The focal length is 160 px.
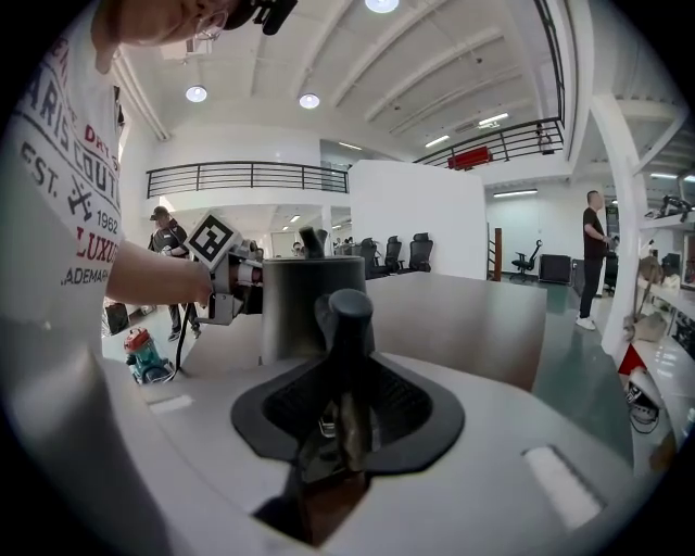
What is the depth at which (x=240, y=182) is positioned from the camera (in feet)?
10.96

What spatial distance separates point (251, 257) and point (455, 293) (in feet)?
2.12

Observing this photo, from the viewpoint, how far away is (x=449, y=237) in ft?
8.10

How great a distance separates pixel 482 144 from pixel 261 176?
5.75 metres

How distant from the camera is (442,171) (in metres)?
2.33

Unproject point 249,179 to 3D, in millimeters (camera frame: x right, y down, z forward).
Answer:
(-2554, -2393, 3415)

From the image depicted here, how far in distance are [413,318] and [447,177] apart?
296.1 centimetres

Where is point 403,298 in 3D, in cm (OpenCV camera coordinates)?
(18.9, 8.4, 57.0)

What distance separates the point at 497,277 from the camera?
9.128 ft

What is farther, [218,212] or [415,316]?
[218,212]

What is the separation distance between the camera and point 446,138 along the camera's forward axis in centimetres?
465.0

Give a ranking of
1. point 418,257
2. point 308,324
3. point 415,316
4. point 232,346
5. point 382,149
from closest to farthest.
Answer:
point 308,324 < point 232,346 < point 415,316 < point 418,257 < point 382,149

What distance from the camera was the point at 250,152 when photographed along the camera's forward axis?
10.852ft

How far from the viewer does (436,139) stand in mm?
4947

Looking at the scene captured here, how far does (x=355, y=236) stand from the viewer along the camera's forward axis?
461.9 cm

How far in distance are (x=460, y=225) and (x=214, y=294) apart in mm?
2976

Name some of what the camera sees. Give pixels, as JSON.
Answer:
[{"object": "round-topped black handle", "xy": [345, 325]}]

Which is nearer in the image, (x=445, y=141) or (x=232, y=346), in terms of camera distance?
(x=232, y=346)
